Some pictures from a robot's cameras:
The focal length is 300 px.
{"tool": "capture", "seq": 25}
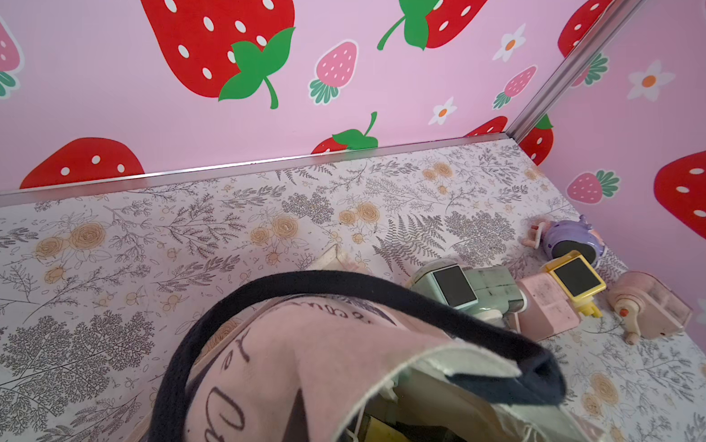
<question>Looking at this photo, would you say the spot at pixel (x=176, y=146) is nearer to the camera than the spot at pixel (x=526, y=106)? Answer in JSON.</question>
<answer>{"answer": true}</answer>
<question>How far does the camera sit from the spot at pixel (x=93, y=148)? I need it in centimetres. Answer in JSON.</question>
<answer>{"answer_cm": 36.0}</answer>
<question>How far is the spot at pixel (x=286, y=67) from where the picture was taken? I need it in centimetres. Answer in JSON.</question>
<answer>{"answer_cm": 40.4}</answer>
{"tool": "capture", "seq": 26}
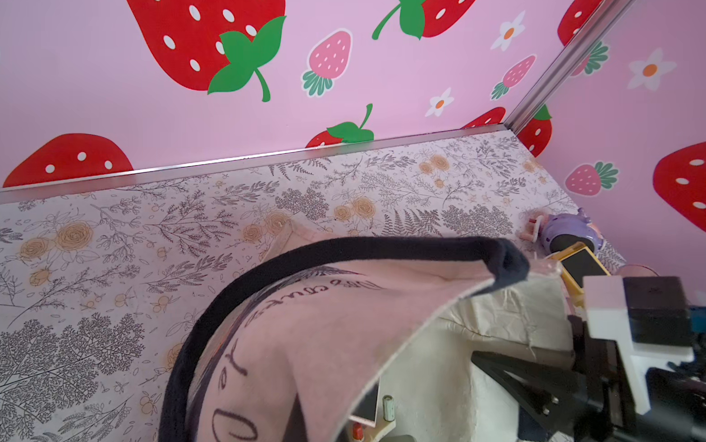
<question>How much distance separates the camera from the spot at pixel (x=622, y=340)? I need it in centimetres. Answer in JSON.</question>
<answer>{"answer_cm": 19.1}</answer>
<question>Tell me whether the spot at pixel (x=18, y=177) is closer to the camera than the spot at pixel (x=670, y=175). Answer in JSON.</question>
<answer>{"answer": true}</answer>
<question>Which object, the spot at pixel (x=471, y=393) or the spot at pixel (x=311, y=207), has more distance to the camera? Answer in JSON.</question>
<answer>{"answer": "spot at pixel (x=311, y=207)"}</answer>
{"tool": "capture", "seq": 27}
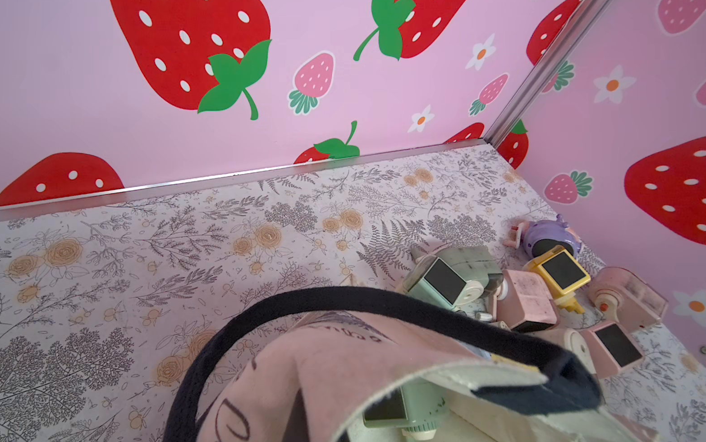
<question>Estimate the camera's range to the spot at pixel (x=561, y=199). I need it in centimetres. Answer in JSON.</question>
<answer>{"answer_cm": 74.2}</answer>
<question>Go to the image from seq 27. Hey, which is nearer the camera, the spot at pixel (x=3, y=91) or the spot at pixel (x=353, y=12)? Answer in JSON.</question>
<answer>{"answer": "spot at pixel (x=3, y=91)"}</answer>
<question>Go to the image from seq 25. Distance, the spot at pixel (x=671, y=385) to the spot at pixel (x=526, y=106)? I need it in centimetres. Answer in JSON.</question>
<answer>{"answer_cm": 53.5}</answer>
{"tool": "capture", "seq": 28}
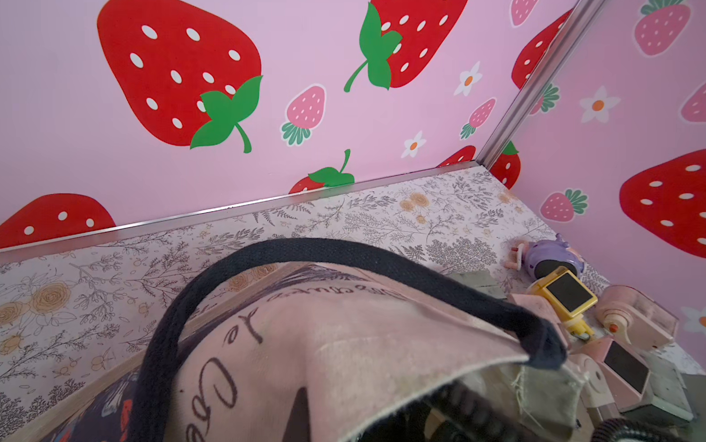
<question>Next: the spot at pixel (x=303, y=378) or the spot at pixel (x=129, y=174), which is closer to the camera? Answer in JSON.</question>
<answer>{"answer": "spot at pixel (x=303, y=378)"}</answer>
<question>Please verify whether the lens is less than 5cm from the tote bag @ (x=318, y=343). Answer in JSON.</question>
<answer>{"answer": false}</answer>
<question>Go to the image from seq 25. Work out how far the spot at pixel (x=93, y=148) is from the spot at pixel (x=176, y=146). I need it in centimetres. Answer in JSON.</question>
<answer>{"answer_cm": 9.8}</answer>
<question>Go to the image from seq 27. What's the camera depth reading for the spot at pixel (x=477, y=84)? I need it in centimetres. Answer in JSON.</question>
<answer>{"answer_cm": 63.6}</answer>
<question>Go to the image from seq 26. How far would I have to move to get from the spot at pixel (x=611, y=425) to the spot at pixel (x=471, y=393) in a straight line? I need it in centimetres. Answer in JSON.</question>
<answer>{"answer_cm": 8.6}</answer>
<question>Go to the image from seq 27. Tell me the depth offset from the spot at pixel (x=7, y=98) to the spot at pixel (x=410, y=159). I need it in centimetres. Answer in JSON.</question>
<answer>{"answer_cm": 37.0}</answer>
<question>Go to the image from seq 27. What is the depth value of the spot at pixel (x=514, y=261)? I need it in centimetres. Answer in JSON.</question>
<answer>{"answer_cm": 55.5}</answer>
